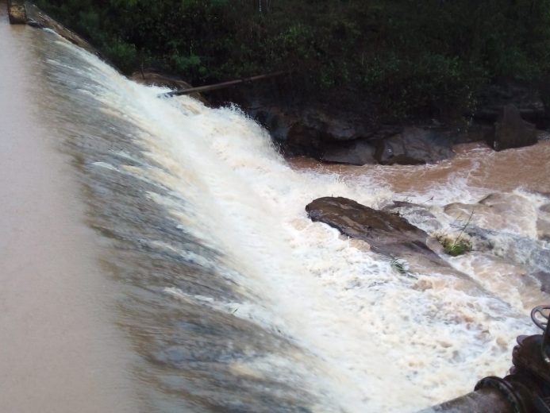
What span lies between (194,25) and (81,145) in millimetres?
8895

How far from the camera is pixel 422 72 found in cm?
1315

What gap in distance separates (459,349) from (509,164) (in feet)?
26.2

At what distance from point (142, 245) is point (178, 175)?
2.58 m

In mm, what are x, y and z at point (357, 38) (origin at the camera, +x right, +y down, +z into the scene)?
(2149, -4373, 13909)

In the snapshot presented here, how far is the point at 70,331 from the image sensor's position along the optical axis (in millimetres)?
3405

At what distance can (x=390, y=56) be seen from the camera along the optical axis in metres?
13.6

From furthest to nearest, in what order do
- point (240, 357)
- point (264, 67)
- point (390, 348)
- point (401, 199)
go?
point (264, 67) → point (401, 199) → point (390, 348) → point (240, 357)

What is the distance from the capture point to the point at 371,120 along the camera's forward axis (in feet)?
42.2

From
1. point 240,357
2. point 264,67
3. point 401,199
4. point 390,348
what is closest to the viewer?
point 240,357

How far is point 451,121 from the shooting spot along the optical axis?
43.4ft

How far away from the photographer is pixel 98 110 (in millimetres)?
7371

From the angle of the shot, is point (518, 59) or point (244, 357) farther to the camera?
point (518, 59)

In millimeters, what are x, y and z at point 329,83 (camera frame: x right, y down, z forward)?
(1324, -2968, 12918)

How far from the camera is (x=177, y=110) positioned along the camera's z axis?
10.8m

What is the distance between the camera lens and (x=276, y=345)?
4.16 metres

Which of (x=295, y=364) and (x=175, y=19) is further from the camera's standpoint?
(x=175, y=19)

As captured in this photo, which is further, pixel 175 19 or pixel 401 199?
pixel 175 19

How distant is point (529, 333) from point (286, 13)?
11150 millimetres

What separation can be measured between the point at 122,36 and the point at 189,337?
12.0 metres

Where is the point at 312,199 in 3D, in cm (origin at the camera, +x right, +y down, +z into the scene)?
(61, -11, 873)

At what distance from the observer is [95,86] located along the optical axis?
8469 mm

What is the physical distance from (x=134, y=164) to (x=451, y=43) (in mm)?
10993
